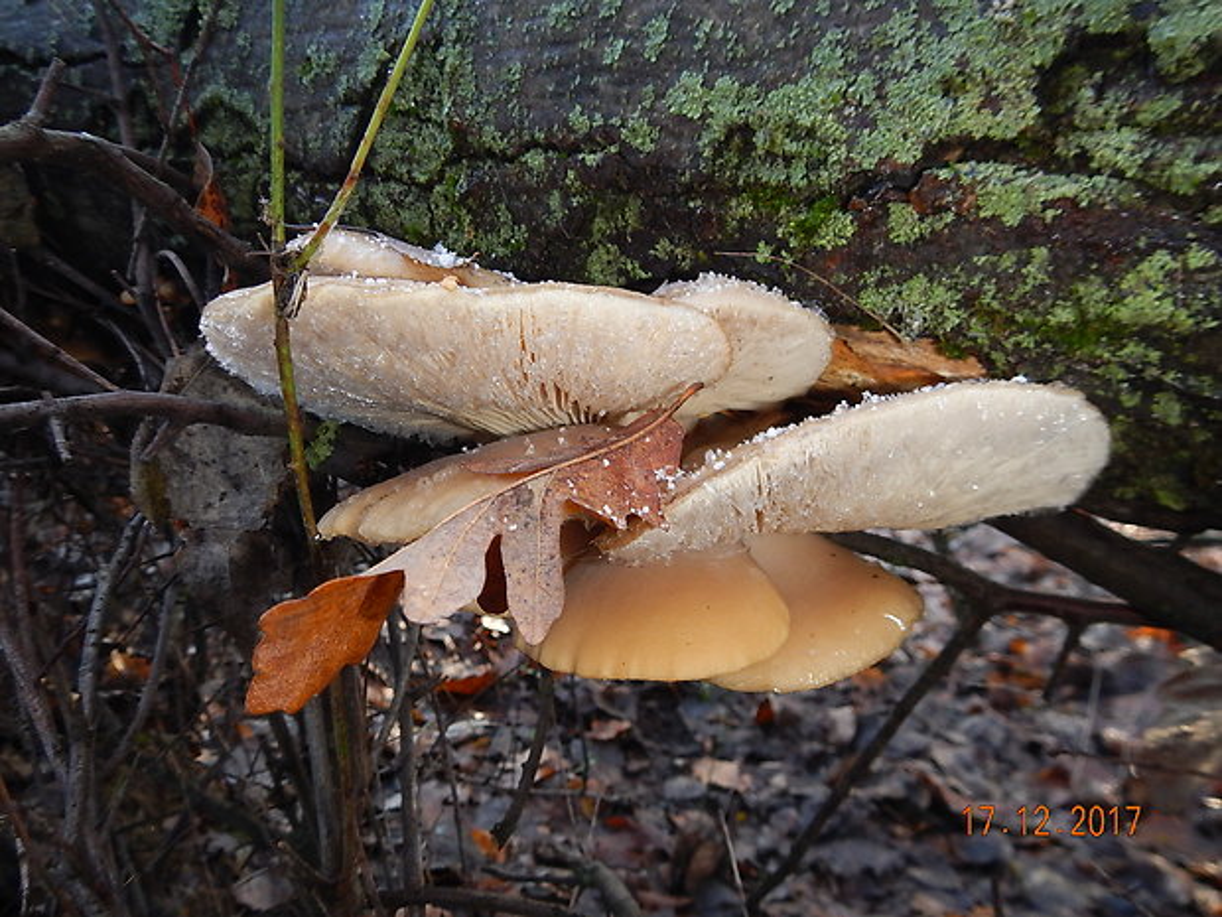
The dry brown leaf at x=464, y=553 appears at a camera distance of 0.20m.
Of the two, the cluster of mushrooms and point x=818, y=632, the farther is point x=818, y=632.
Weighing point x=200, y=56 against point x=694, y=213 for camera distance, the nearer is point x=694, y=213.
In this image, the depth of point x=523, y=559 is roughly 0.20m.
